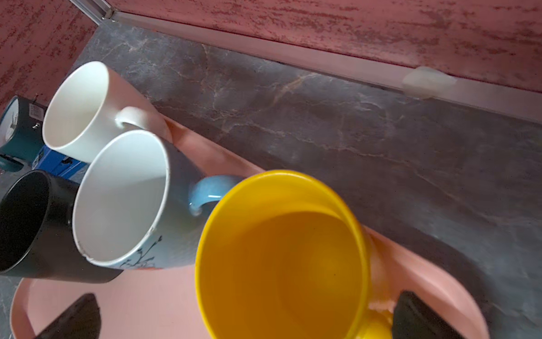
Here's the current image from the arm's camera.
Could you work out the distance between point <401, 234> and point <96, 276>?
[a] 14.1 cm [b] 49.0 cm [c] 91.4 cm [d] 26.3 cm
d
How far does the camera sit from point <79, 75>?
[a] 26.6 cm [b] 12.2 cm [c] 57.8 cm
a
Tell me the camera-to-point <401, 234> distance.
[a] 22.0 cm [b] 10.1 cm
a
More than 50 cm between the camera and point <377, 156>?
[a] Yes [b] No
b
